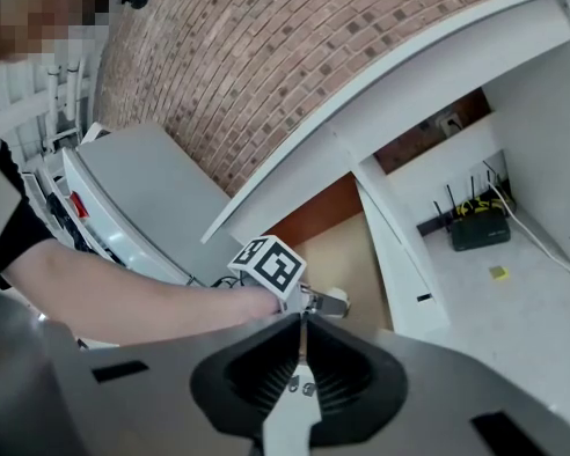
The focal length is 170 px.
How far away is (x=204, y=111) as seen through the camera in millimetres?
790

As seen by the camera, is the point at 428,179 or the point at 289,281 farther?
the point at 428,179

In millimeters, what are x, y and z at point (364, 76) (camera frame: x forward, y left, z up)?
(121, -69, 141)

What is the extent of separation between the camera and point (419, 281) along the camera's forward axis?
0.315 metres

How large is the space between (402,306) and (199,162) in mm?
1175

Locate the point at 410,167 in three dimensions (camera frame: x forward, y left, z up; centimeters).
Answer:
(58.0, -50.4, 25.1)

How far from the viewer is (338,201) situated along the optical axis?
1.153 ft

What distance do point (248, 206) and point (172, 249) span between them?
0.525 m

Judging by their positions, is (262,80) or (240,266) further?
(262,80)

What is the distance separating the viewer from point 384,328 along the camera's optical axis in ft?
0.796

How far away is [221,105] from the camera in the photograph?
0.746m

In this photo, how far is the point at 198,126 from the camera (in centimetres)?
85.6

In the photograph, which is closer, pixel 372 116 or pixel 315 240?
pixel 372 116

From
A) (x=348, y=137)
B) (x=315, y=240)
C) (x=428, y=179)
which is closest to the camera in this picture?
(x=348, y=137)

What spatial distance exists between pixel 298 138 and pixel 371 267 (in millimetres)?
264

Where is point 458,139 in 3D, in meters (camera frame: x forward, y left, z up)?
(0.440, -0.659, 0.352)

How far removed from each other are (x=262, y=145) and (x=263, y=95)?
9.10 inches

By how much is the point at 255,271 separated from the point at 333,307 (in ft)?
0.483

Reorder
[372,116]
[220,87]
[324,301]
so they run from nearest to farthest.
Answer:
[372,116] → [324,301] → [220,87]

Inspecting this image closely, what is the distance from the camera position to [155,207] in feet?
2.256

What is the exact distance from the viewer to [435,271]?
1.909 feet

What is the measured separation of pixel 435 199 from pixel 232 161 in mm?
1040

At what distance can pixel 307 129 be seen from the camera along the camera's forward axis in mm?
172
